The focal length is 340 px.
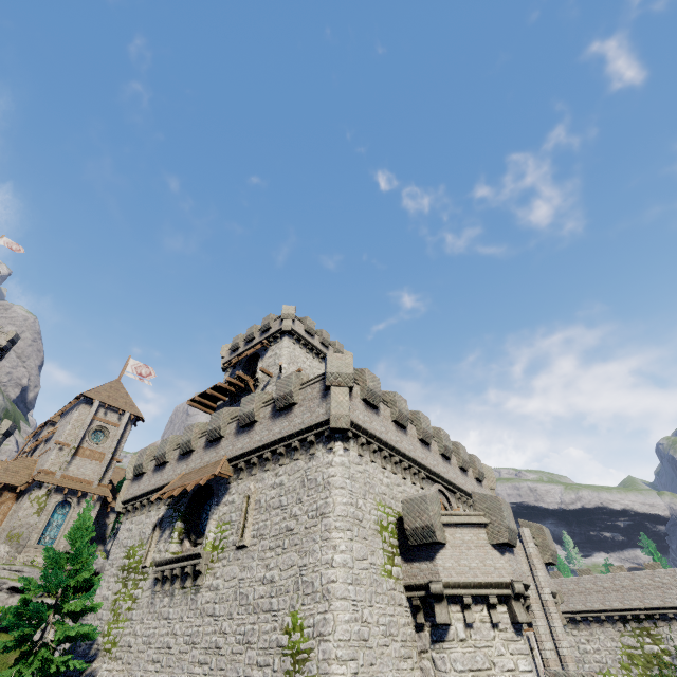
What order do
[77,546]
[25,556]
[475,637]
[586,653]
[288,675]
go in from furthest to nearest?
[586,653] → [25,556] → [77,546] → [475,637] → [288,675]

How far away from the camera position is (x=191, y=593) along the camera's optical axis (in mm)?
15812

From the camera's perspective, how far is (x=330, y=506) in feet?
44.4

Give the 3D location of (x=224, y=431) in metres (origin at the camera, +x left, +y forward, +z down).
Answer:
(6.86, 20.41, 5.58)

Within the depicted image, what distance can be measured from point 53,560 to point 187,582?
7020 mm

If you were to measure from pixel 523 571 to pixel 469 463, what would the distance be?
1029cm

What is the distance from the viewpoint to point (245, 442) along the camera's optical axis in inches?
734

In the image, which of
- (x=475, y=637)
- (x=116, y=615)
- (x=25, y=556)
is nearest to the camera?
(x=475, y=637)

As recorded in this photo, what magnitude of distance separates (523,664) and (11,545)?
124 ft

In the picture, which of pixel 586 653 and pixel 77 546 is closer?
pixel 77 546

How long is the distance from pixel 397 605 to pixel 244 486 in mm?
8723

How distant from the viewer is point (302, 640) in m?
11.4

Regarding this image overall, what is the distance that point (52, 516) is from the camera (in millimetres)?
31203

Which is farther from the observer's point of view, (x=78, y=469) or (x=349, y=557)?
(x=78, y=469)

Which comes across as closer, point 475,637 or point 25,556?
point 475,637

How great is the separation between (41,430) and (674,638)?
6814cm

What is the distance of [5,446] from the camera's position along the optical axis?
3059 inches

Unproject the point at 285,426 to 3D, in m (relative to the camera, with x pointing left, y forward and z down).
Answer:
(2.72, 17.22, 4.49)

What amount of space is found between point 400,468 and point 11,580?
31649 millimetres

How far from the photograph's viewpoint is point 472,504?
2366 centimetres

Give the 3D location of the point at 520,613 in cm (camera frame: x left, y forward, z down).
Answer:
(-719, 1334, 1081)

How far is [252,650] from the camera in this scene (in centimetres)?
1240

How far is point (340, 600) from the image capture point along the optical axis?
37.7 feet
